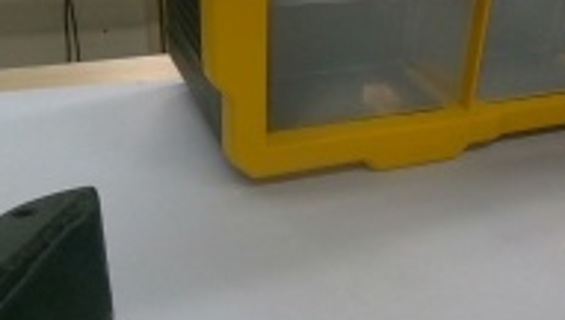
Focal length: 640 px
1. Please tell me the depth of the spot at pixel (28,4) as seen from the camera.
194 centimeters.
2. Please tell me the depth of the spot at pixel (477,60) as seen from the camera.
34 centimeters.
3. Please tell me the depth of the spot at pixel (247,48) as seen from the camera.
28 centimeters.
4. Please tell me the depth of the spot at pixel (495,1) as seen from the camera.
33 centimeters.
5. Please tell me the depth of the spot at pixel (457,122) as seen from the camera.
34 centimeters.
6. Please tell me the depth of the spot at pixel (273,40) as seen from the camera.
30 centimeters.
